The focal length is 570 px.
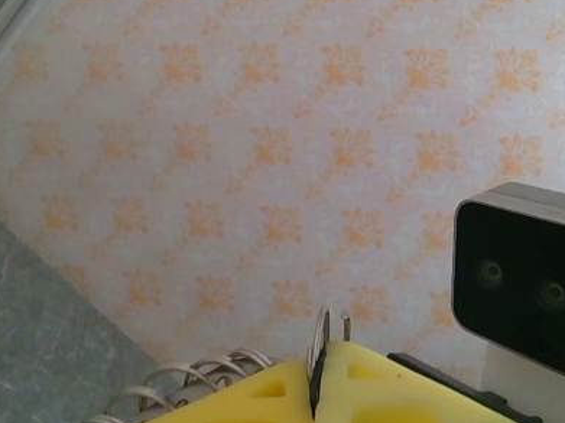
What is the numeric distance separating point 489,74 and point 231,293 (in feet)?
1.298

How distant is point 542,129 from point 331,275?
0.952 feet

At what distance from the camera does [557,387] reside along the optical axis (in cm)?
16.6

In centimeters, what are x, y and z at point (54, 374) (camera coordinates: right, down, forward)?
(-22.4, 16.0, 58.2)

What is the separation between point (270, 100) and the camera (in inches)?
25.41

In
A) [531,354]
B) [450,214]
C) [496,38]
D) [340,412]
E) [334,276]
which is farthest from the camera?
[334,276]

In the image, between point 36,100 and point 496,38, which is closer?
point 496,38

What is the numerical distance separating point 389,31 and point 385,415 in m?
0.584

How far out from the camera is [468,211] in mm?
159

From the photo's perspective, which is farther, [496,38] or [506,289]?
[496,38]

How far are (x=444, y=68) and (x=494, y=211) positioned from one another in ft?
1.609

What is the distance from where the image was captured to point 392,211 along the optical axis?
2.138 feet

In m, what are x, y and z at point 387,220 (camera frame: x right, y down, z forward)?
(0.122, 0.009, 0.655)

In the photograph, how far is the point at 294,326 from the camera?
0.707m

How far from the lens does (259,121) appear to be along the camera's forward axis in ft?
2.146

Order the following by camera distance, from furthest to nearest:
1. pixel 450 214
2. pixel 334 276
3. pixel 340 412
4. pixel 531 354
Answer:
pixel 334 276 → pixel 450 214 → pixel 531 354 → pixel 340 412

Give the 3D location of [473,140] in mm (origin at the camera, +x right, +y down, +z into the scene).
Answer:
(212, -79, 616)

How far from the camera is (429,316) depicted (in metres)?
0.674

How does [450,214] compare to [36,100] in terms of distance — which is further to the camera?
[36,100]

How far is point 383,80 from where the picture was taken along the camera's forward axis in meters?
0.617

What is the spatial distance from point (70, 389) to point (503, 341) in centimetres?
51.9

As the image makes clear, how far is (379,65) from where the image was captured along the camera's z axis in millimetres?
614

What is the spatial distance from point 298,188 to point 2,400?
0.358 m
